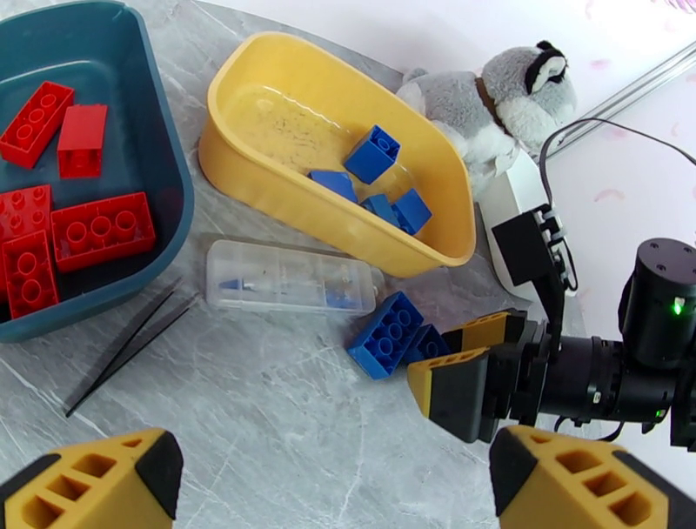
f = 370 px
### Going by depth from the camera, is the surface at (276, 451) the nearer one relative to the surface at (534, 87)?
yes

### Less than 0.3 meters from the camera: is that where the surface at (326, 478) is?
yes

### Given the larger blue brick seen at (386, 336) and the surface at (289, 482), return the one farther from the camera.
the larger blue brick seen at (386, 336)

### What's the range from the camera to the small blue brick seen at (424, 342)? Round it.
0.29 meters

### The small blue brick seen at (424, 342) is how far from the larger blue brick seen at (386, 336)? Round it.
0.04 meters

### What is the depth value of the surface at (511, 292)? Round it.
0.42 meters

### Please determine whether the surface at (118, 455) is closer to the camera than the surface at (277, 30).
yes

### Kindly provide the distance between the surface at (511, 292) and the surface at (289, 482). Round it.
0.35 meters

